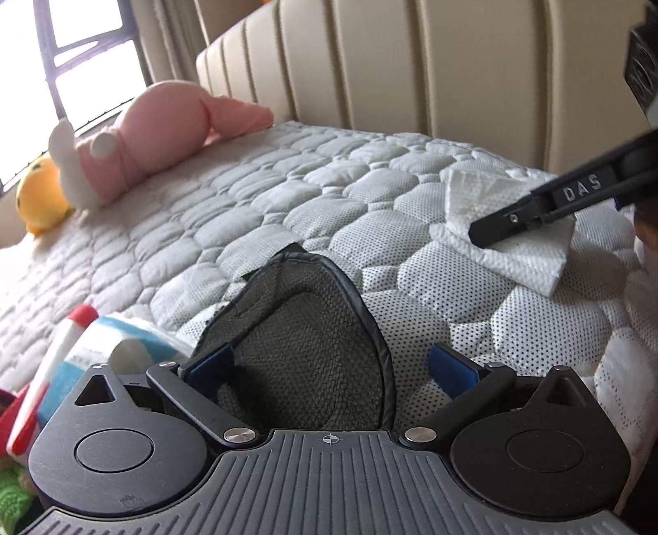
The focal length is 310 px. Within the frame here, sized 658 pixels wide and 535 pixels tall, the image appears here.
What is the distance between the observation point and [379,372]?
0.112 meters

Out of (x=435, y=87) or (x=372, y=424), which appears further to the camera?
(x=435, y=87)

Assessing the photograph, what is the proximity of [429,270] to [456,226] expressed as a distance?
0.120 feet

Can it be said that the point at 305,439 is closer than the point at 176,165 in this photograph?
Yes

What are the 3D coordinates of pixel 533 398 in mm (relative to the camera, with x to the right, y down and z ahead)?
(57, 35, 66)

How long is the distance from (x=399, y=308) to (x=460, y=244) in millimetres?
67

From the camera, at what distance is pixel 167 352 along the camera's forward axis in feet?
0.487

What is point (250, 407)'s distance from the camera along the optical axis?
0.117 meters

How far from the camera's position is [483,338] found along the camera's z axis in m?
0.144

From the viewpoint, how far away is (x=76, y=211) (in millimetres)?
626

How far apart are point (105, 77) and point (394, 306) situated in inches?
87.89

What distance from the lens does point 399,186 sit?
291mm

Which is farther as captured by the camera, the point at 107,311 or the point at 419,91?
the point at 419,91

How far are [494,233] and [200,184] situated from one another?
416mm

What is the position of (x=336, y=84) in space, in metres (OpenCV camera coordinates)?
(0.014, -0.348, 0.500)

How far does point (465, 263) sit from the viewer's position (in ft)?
0.614

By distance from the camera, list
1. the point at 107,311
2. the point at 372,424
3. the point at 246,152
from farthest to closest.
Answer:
the point at 246,152, the point at 107,311, the point at 372,424

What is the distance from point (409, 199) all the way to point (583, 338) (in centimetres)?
18.9

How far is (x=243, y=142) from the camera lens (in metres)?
0.581

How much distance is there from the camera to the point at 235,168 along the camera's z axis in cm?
44.7

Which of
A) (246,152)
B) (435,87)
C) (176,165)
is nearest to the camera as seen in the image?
(435,87)

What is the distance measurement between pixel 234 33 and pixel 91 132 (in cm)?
142.3

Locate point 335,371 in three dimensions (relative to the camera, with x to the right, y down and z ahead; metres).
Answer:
(0.002, 0.039, 0.117)
